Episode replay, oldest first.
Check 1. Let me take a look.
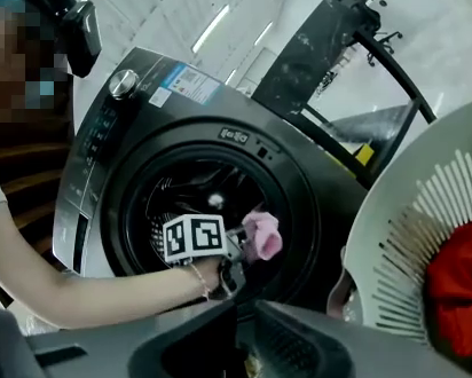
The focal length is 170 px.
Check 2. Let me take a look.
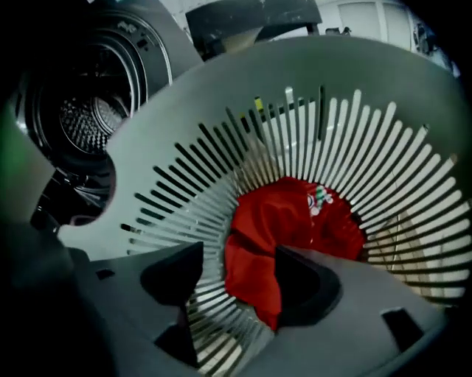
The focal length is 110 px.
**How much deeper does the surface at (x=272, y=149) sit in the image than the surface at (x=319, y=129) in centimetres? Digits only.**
5.2

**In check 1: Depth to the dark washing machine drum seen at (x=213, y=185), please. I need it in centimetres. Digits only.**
81.8

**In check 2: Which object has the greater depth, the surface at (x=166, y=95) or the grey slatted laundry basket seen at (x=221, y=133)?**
grey slatted laundry basket seen at (x=221, y=133)

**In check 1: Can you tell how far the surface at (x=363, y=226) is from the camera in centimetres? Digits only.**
20.6

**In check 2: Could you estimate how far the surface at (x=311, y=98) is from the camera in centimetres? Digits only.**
9.7

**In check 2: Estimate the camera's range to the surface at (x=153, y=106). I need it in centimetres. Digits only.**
9.1

